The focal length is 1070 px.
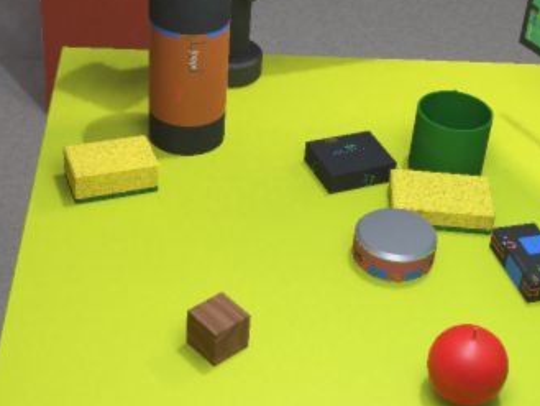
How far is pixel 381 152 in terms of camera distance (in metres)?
1.21

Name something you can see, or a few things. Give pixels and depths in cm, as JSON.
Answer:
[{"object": "box", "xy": [530, 262], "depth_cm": 106.9}, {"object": "can", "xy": [394, 245], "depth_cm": 106.3}, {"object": "sponge", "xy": [445, 199], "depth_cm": 114.3}]

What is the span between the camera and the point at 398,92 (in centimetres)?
137.0

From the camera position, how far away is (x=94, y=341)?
3.232 feet

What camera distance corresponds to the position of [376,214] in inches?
43.39

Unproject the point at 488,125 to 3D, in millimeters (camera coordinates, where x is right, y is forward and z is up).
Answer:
(241, 1170, 85)

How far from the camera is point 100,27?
2.59 metres

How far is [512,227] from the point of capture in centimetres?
111.2

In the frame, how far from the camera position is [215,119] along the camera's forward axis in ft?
3.98

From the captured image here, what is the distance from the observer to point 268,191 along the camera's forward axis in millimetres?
1181

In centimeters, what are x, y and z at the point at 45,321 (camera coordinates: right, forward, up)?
(-20.4, 100.2, -10.7)
